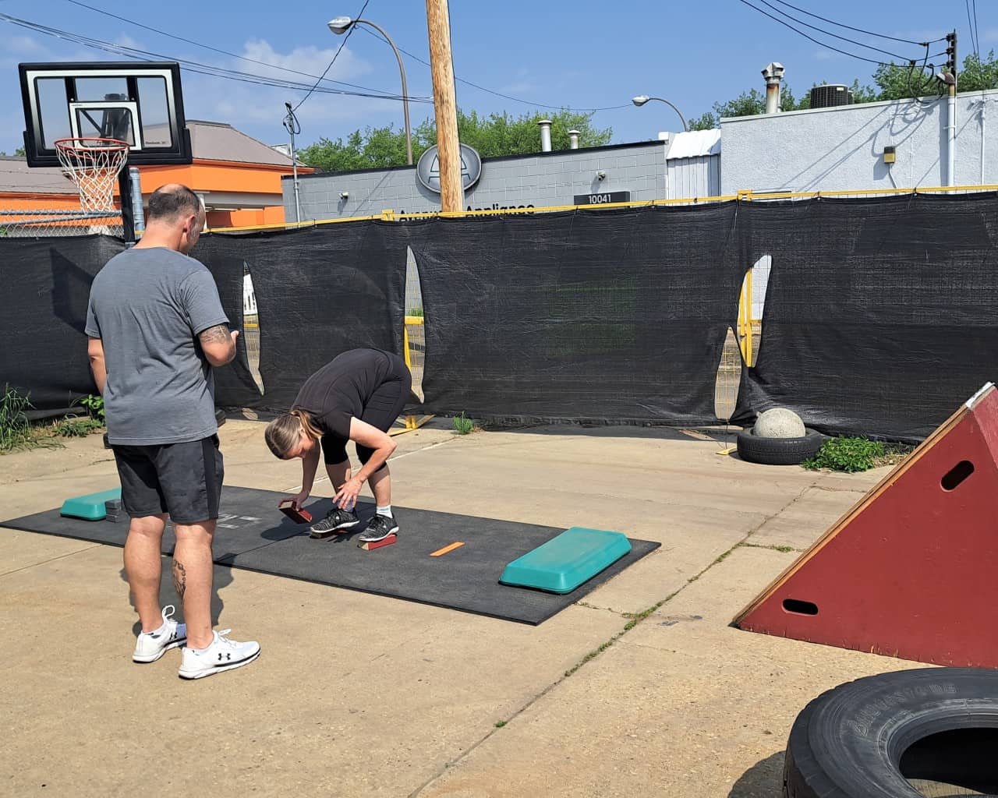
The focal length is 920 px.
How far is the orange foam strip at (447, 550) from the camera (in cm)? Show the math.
Edges: (431, 556), (463, 542)
True size ≈ 19.4 cm
Apparent size = √((463 − 431)² + (556 − 542)²) = 35 px
Distance = focal length × true size / apparent size = 920 × 19.4 / 35 = 509.9 cm
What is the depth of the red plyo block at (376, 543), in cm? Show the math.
Edges: (360, 548), (397, 537)
True size ≈ 21.3 cm
Apparent size = √((397 − 360)² + (548 − 537)²) = 39 px
Distance = focal length × true size / apparent size = 920 × 21.3 / 39 = 502.5 cm
